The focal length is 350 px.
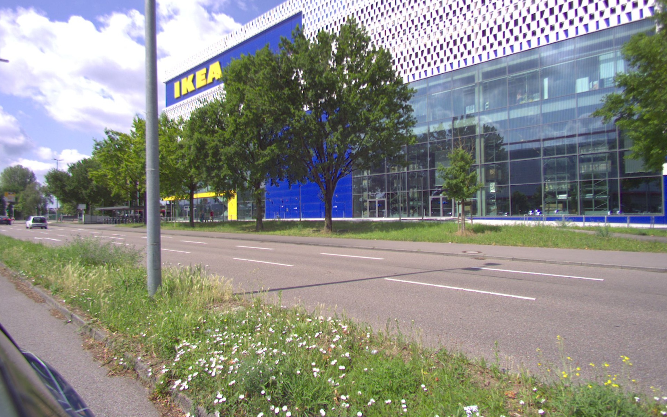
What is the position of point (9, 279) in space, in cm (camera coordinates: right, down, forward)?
(-753, 167, 818)

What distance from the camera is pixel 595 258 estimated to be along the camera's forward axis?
12193mm

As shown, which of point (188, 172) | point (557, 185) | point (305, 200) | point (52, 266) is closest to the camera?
point (52, 266)

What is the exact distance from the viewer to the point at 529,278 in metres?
8.40

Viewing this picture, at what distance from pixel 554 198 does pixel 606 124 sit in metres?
10.9

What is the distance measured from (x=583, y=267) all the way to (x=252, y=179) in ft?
83.4

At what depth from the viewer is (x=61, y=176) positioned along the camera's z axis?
199ft

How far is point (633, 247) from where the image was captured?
1375cm

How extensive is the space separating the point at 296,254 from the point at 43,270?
342 inches

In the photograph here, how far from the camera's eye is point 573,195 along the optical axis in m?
29.8

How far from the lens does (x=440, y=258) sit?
13883 mm

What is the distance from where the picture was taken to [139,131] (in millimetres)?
45576

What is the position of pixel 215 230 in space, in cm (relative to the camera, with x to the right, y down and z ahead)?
(-1140, 234, 3519)

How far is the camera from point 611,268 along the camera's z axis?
10555 millimetres

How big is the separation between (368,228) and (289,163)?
28.0ft

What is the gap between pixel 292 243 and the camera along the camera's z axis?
2101 cm

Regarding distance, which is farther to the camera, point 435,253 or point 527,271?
point 435,253

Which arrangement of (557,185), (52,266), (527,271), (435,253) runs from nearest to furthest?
1. (52,266)
2. (527,271)
3. (435,253)
4. (557,185)

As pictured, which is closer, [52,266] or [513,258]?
[52,266]

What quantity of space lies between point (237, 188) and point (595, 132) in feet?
101

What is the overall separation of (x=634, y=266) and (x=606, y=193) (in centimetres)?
2288

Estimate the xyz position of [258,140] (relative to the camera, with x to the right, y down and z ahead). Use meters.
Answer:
(-6.31, -5.83, 31.39)

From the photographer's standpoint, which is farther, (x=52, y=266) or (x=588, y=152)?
(x=588, y=152)
